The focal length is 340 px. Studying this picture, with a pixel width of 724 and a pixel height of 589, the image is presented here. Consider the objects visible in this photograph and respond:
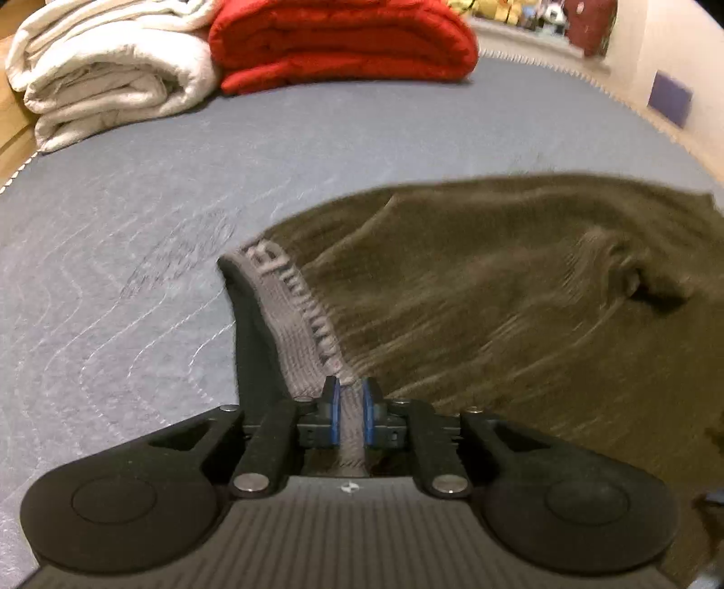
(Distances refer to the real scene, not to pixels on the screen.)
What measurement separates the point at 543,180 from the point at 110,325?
44.7 cm

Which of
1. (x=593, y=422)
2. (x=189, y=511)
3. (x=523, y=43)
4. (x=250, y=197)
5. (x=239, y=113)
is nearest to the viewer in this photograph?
(x=189, y=511)

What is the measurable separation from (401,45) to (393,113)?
24.4cm

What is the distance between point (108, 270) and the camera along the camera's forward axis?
0.278 meters

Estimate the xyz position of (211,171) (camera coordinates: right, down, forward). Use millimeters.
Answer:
(-176, -174, 387)

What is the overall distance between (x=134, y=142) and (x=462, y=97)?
65.4 centimetres

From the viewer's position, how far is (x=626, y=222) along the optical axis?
27.5cm

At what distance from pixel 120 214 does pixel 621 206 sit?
1.922ft

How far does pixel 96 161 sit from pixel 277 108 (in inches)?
13.86

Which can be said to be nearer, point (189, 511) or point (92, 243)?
point (189, 511)

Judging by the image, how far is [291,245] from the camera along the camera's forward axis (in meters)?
0.225

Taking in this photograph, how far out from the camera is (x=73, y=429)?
17.6 cm

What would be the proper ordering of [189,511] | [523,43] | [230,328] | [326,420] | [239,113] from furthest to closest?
[523,43]
[239,113]
[230,328]
[326,420]
[189,511]

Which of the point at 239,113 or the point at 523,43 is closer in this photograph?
the point at 239,113

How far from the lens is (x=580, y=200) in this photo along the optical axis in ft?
0.957

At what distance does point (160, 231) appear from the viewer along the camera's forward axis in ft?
1.025

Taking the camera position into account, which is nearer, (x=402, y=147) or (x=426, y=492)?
(x=426, y=492)

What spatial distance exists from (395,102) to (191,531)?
0.654 m

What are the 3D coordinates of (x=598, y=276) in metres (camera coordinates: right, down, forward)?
(0.202, -0.027, 0.227)

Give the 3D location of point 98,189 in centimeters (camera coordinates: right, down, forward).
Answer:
(-37.4, -17.8, 38.9)

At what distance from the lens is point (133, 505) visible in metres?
0.049

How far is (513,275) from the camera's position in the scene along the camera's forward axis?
0.735 feet

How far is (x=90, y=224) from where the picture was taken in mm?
332
